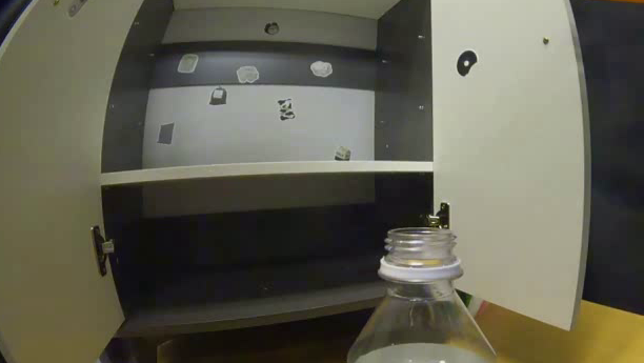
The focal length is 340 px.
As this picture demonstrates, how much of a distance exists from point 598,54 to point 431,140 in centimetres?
58.6

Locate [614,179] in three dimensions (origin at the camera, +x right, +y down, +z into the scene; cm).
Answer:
(66.3, -3.2, 56.6)

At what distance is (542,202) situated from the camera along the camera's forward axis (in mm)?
278

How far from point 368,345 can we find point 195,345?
65.0cm

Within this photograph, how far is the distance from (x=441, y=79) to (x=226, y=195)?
0.45 metres

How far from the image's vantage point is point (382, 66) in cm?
70.4

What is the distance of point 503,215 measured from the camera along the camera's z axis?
333mm

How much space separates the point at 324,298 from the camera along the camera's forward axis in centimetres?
45.9

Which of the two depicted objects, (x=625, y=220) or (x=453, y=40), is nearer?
(x=453, y=40)

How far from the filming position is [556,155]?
262 millimetres

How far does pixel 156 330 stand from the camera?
37.3cm

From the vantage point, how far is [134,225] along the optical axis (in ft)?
1.84

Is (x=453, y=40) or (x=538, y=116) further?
(x=453, y=40)

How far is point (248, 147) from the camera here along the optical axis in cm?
66.7

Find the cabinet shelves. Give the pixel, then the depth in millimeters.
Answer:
(267,172), 397 millimeters

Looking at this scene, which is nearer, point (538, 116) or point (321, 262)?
point (538, 116)

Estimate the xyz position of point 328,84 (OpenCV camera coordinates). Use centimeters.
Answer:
(0.4, -24.0, 71.7)

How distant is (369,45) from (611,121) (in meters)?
0.62
